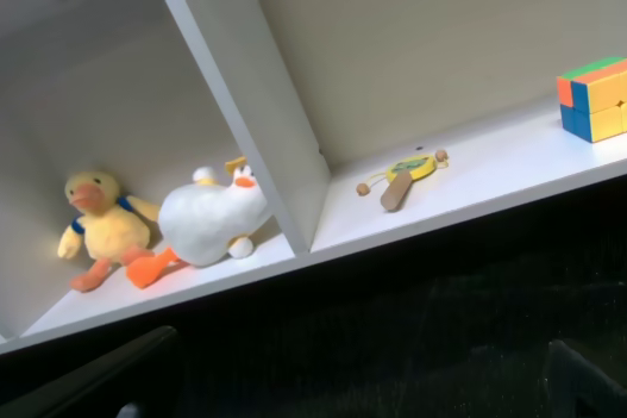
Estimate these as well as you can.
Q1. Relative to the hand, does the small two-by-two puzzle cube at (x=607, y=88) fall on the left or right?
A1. right

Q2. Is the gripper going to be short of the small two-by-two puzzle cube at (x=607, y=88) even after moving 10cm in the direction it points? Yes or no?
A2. yes

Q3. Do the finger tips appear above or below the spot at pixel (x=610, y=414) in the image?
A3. above

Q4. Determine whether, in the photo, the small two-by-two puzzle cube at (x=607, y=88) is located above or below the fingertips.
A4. above

